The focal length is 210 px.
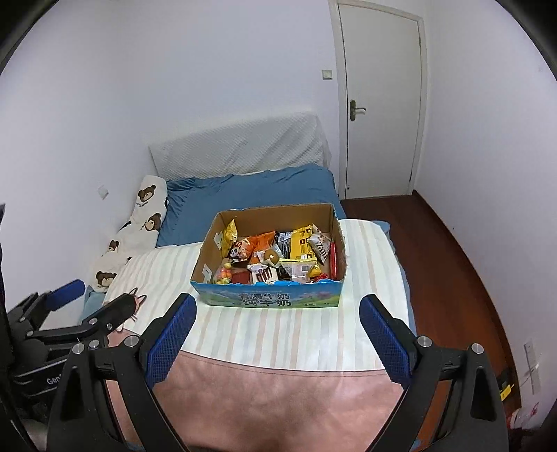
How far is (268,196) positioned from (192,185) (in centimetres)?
74.5

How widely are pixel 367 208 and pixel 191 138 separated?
1743 millimetres

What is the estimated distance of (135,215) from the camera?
1.316 metres

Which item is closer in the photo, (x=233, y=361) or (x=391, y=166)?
(x=233, y=361)

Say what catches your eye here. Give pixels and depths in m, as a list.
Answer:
- box (268, 301): 0.454 m

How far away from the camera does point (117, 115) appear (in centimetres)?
110.3

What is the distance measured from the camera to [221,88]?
4.422 ft

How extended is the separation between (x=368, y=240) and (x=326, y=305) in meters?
0.248

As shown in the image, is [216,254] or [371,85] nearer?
[216,254]

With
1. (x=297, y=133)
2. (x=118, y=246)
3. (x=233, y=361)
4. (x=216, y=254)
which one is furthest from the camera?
(x=297, y=133)

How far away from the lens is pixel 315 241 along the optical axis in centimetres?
51.9

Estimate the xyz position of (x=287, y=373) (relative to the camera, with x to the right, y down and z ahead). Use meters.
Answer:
(0.018, 0.275, 0.362)

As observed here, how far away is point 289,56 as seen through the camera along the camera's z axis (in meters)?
1.192

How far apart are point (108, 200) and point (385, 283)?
5.234 feet

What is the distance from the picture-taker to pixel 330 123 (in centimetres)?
159.4

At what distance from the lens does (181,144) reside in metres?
1.587

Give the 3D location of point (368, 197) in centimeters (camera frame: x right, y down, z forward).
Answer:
(94.8, -39.3, 211.1)

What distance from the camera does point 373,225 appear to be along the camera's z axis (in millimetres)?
633
